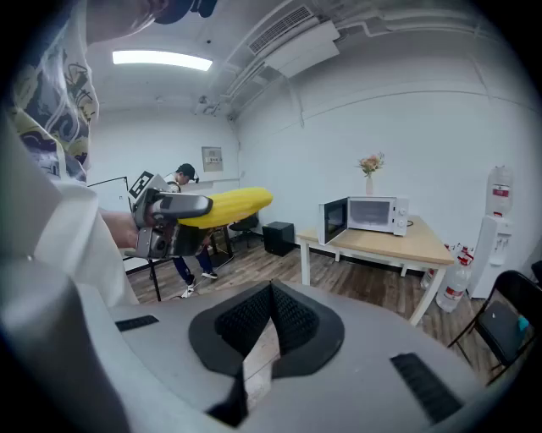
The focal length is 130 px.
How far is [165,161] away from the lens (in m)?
1.82

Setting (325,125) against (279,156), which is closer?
(325,125)

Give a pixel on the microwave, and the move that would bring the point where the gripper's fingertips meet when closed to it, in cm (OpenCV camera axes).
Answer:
(373, 216), offset (73.5, -5.4, 67.7)

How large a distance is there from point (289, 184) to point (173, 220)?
1996 mm

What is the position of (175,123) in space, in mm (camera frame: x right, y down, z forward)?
(-1850, -1799, 1795)

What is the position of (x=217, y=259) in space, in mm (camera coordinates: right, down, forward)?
(-927, 732, 2021)

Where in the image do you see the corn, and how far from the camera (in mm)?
[229, 205], 165 mm

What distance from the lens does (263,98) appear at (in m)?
1.95

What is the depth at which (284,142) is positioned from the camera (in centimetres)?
191.5

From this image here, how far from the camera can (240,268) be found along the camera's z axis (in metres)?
1.79

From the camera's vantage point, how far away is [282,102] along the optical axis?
5.710 ft

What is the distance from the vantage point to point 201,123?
2.13m

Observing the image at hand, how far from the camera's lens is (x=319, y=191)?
5.617ft

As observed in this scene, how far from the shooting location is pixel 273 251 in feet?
6.99

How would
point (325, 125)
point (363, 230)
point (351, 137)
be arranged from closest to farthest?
point (363, 230)
point (351, 137)
point (325, 125)

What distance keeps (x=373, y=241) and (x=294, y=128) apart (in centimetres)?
188.0

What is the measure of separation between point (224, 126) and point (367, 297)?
382.4 cm

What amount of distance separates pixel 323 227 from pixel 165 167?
2.66 m

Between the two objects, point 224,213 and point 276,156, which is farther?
point 276,156
